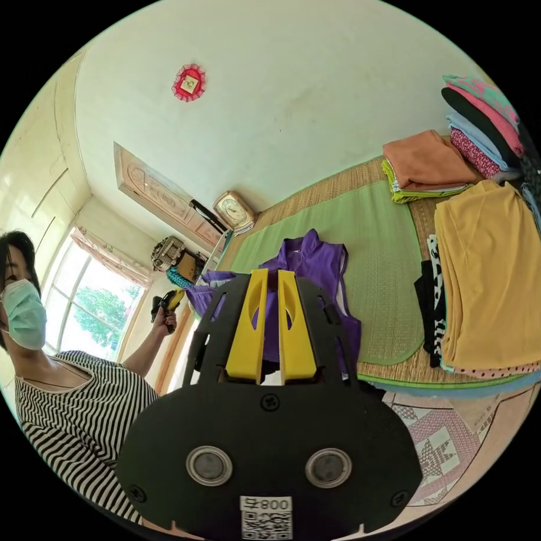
<question>From the camera, how far is pixel 392,296?</question>
<answer>Around 39.0 centimeters.</answer>
<question>How far off is pixel 405,267 from whoever took this picture?</question>
<answer>It's about 39.5 centimeters away.</answer>
<question>Figure out the depth difference between pixel 258,178 and the closer pixel 231,149</question>
<answer>Pixel 258,178 is farther by 18.5 centimeters.</answer>
